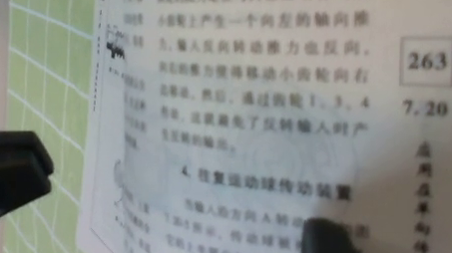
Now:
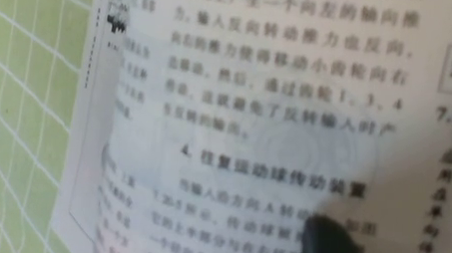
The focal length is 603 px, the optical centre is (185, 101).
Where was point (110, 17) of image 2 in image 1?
[109, 44]
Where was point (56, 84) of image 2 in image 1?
[70, 111]
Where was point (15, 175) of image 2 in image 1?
[42, 201]
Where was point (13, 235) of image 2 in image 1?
out of view
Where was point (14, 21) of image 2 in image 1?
[27, 56]
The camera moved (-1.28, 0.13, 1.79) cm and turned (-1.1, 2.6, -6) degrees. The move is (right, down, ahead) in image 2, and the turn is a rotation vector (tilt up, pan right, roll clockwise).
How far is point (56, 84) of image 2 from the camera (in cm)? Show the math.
Match in image 1: (70, 111)
Lens distortion: small
Without the rotation = (70, 111) rotated by (1.1, -2.6, 6) degrees = (42, 86)
Disparity in x = 42 - 56 = -14 px
Pixels from centre = 42 - 185 = -143 px
Depth = (focal length * move right - pixels from centre * move ahead) / disparity = (603 * (-1.28) - (-143) * 1.79) / (-14) = (-771.84 - (-255.97)) / (-14) = -515.87 / (-14) = 36.8 cm
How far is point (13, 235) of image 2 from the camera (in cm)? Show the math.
Match in image 1: out of view, so can't triangulate
Depth by eye: about 43.8 cm
